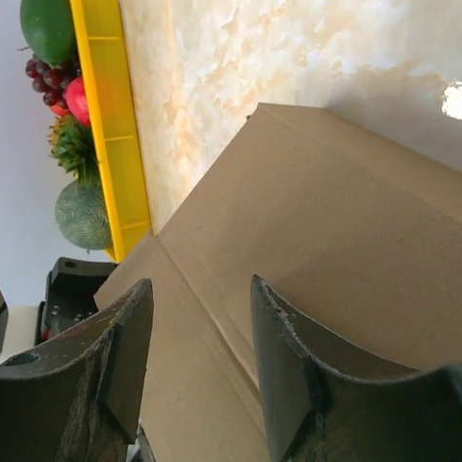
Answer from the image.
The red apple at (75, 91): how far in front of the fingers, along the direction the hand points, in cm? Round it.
38 cm

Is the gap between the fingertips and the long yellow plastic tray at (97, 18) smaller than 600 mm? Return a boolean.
True

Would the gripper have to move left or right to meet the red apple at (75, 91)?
Left

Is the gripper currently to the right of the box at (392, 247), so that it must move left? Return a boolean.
False

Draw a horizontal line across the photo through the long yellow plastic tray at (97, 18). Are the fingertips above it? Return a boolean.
False

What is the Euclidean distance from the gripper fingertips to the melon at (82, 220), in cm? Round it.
44 cm

